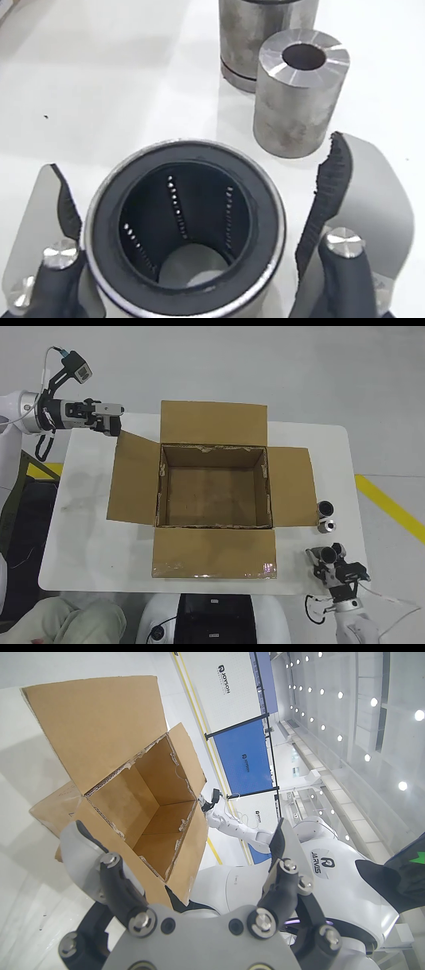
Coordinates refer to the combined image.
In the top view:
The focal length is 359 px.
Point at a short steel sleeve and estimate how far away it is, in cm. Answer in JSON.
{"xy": [301, 94], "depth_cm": 14.4}
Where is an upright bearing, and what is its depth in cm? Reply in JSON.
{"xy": [185, 244], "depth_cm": 14.6}
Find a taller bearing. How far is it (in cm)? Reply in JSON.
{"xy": [271, 2], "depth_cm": 15.9}
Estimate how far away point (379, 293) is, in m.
0.082
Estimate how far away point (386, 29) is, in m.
0.232
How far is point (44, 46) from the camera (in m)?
0.247
